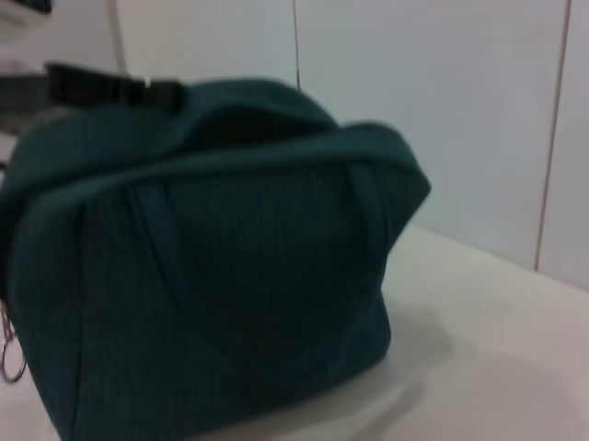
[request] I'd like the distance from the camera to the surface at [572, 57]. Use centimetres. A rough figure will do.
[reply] Roughly 44 centimetres
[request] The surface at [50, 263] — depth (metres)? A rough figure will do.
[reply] Roughly 0.27 metres
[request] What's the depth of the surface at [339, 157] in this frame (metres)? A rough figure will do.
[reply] Roughly 0.28 metres
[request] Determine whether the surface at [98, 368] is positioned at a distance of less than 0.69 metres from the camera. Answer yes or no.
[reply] Yes
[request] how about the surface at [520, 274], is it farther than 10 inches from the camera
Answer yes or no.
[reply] Yes
